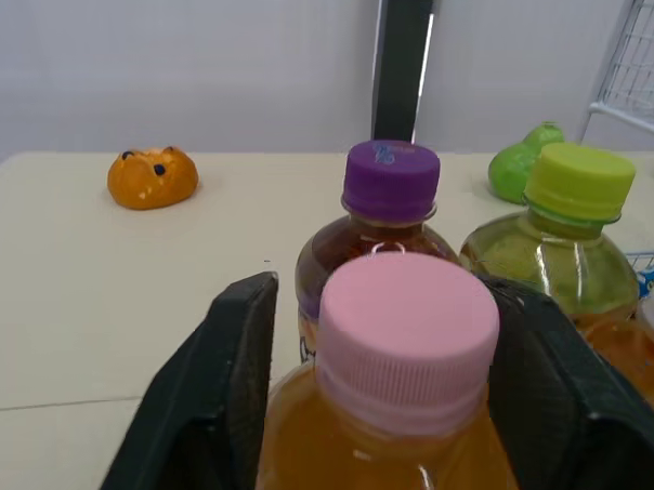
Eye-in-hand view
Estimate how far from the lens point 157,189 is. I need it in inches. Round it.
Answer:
16 inches
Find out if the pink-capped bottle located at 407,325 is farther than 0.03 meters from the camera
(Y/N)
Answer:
Y
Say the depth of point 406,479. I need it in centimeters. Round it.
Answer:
7 centimeters
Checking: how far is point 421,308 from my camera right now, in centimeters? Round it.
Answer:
7 centimeters
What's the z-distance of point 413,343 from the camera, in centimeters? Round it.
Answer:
6 centimeters
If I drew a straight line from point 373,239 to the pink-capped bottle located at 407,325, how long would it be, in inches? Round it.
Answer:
3 inches
